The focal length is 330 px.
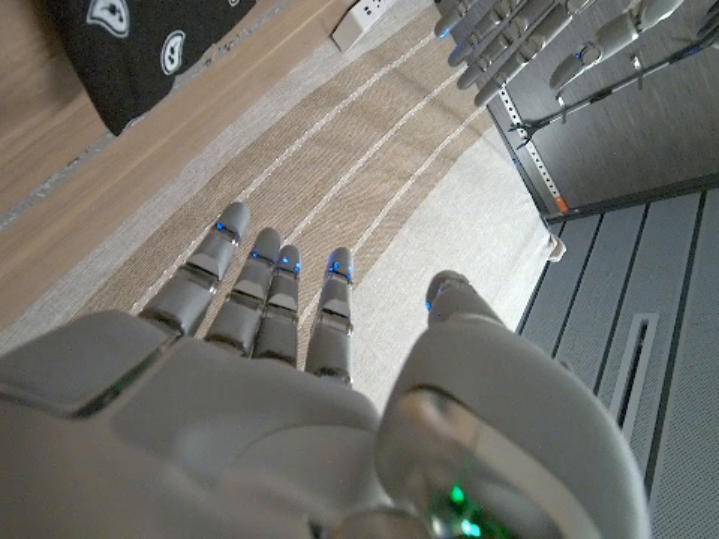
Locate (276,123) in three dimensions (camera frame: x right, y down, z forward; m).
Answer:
(-0.159, -0.253, 0.618)

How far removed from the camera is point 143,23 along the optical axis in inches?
5.82

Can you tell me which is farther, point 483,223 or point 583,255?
point 583,255

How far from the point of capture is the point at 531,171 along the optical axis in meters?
2.18

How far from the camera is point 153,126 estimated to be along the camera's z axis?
29.9cm

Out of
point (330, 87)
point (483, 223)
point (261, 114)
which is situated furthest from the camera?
point (483, 223)

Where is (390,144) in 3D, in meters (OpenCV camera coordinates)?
(0.064, -0.261, 0.777)

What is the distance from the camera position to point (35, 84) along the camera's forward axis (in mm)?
143

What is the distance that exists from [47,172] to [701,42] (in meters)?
2.12

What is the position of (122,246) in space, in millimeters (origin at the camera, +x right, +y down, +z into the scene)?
(-349, -32, 450)

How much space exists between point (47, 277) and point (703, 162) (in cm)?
243.0

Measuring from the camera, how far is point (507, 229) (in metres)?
0.99

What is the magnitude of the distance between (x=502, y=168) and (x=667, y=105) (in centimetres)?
122.1

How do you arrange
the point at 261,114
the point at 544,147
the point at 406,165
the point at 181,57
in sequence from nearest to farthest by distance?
the point at 181,57 → the point at 261,114 → the point at 406,165 → the point at 544,147

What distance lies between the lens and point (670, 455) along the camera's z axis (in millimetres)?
1159

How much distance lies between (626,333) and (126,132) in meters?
1.83

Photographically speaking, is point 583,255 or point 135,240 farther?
point 583,255

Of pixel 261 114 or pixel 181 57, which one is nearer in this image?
pixel 181 57

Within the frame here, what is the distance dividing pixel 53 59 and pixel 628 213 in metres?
2.42

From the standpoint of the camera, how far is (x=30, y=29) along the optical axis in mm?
123

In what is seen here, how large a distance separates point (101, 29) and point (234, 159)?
457 millimetres

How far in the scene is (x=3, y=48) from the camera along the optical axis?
0.388 feet

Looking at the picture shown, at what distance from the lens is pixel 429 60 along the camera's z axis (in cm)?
88.2
